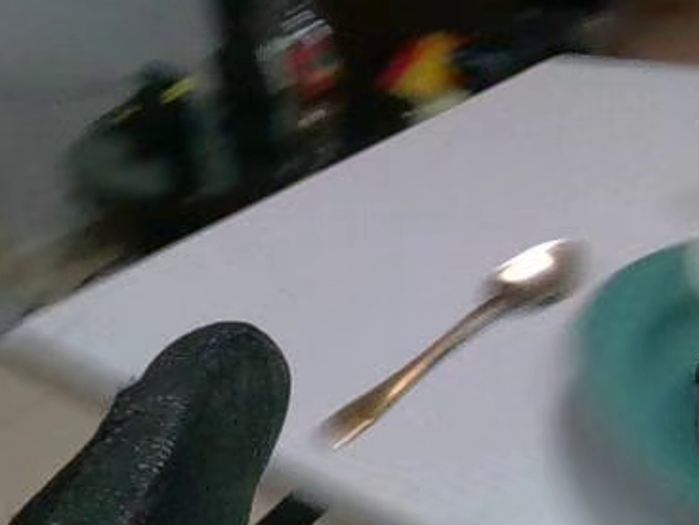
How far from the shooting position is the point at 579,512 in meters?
0.277

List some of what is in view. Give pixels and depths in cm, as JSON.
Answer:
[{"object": "spoon", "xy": [459, 329], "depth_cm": 39.6}]

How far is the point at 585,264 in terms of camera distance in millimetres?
454

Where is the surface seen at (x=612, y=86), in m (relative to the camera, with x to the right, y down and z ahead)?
(0.279, -0.185, 0.808)

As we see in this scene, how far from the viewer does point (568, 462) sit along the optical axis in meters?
0.299

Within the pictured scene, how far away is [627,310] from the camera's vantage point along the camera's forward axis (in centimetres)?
32.7

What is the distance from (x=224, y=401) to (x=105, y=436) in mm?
13

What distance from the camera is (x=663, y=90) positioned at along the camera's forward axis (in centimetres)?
77.7

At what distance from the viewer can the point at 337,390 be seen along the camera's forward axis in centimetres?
37.8

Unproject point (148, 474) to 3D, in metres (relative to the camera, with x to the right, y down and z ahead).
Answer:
(-0.017, 0.018, 0.067)

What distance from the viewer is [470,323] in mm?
399

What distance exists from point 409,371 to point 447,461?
0.205 ft

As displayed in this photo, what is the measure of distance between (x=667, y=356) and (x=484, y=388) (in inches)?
3.38

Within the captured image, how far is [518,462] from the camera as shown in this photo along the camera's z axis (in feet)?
1.007
